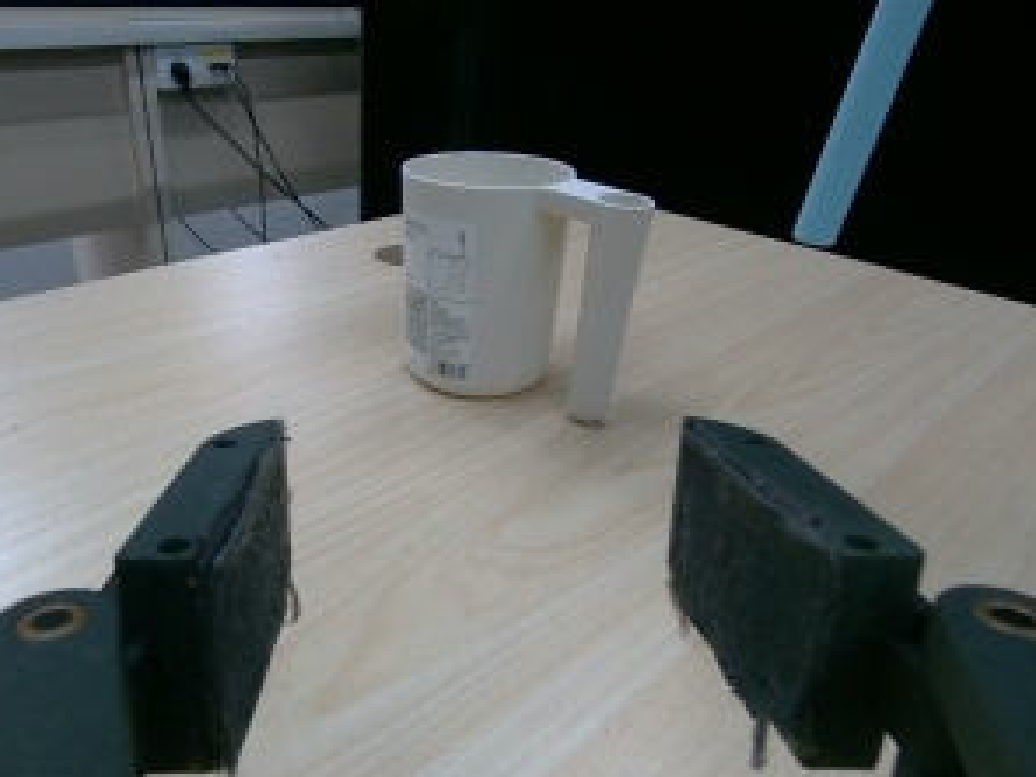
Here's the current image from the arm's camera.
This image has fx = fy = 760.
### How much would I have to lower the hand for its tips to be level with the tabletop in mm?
To bring its tips level with the tabletop, the hand must descend 108 mm.

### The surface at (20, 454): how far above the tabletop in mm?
Measured up from the tabletop, the surface at (20, 454) is at 0 mm.

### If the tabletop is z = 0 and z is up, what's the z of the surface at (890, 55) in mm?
Measured up from the tabletop, the surface at (890, 55) is at 157 mm.

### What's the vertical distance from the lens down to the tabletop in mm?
The camera is 172 mm above the tabletop.

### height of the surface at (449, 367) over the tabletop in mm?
The surface at (449, 367) is 16 mm above the tabletop.

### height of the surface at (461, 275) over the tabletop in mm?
Relative to the tabletop, the height of the surface at (461, 275) is 61 mm.

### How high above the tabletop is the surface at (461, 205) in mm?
The surface at (461, 205) is 90 mm above the tabletop.

